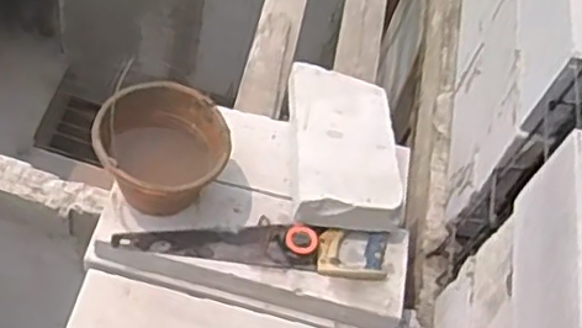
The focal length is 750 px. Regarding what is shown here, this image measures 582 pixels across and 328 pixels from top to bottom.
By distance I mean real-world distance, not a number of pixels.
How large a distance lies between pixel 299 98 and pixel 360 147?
18.1 cm

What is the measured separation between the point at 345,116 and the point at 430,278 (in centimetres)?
42.7

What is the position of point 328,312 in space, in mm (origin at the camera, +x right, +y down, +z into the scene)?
(69, 287, 1491)

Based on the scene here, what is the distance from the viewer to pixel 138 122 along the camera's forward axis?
1.488 m

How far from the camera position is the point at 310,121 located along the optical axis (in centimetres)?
161.0

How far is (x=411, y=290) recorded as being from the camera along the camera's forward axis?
177.7cm

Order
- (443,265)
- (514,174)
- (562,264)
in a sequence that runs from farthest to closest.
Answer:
(443,265) → (514,174) → (562,264)

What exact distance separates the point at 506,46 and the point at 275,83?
0.671m

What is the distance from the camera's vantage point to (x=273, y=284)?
1.474 m

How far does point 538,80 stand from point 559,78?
0.343ft

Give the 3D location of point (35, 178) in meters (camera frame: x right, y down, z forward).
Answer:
(-0.665, 0.038, 1.893)

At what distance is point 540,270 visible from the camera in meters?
1.176

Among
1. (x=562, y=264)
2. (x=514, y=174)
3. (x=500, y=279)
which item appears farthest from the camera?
(x=514, y=174)

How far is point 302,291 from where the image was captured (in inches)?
58.23

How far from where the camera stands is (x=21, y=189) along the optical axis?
1.849m

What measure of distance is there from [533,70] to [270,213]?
22.24 inches

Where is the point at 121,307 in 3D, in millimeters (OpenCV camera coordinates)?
(-333, 284, 1456)

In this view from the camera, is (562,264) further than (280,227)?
No

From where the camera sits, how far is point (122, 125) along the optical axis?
1.471m

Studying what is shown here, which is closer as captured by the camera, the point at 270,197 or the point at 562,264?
the point at 562,264

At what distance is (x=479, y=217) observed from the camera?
5.314ft

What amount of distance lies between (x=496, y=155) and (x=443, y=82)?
2.013 feet

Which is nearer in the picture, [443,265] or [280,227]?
[280,227]
